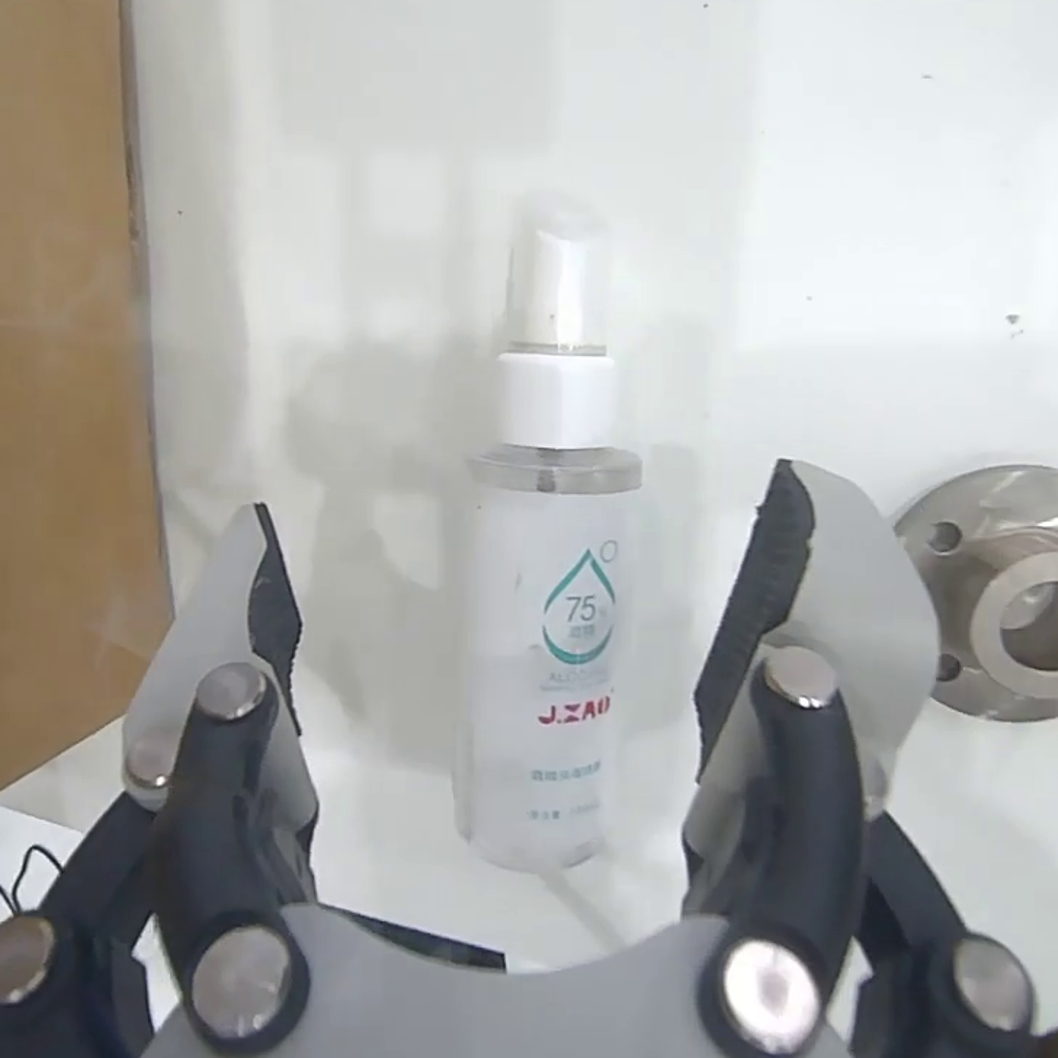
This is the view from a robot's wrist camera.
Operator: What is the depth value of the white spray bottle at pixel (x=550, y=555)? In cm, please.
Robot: Approximately 13.9 centimeters
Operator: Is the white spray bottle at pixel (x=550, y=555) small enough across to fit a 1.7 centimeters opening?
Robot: No
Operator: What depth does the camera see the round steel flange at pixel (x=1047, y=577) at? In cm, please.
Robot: Approximately 12.8 centimeters
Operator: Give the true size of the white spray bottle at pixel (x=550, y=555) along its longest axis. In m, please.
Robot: Approximately 0.151 meters
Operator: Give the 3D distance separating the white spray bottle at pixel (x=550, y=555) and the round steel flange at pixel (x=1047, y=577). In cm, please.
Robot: Approximately 9.5 centimeters
